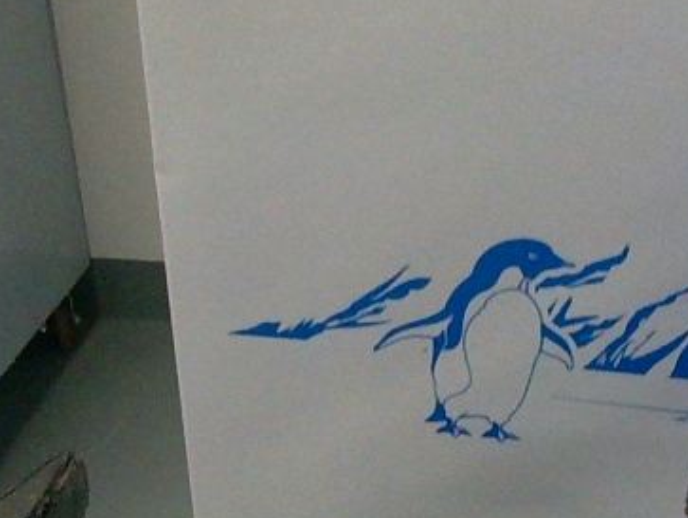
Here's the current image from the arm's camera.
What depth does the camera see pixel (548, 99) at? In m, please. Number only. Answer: 0.341
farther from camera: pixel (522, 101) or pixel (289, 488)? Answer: pixel (289, 488)
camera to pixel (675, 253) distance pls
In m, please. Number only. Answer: 0.359
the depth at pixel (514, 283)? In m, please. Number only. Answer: 0.377
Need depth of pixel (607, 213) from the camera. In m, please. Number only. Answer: 0.357
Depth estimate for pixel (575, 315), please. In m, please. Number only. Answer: 0.378
